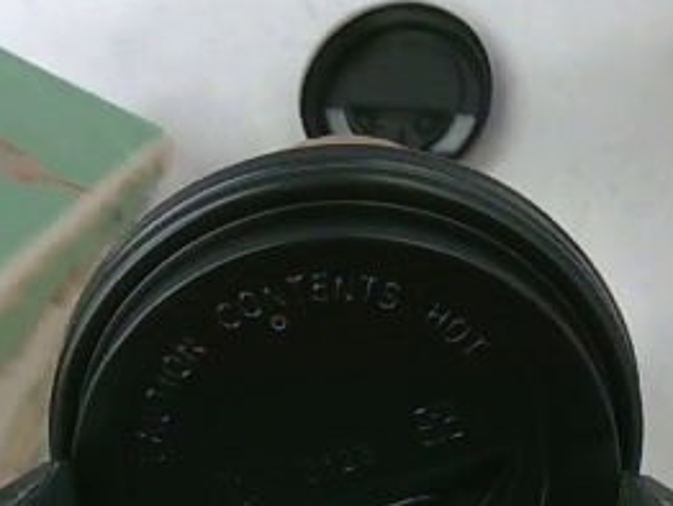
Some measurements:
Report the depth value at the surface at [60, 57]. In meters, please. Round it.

Approximately 0.57 meters

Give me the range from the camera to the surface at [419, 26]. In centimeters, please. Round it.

Approximately 50 centimeters

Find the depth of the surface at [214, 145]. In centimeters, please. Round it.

Approximately 53 centimeters

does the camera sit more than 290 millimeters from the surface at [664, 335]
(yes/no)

Yes

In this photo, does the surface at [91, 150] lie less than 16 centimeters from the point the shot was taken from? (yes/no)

No

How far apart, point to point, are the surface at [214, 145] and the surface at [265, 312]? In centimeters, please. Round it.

Approximately 41 centimeters

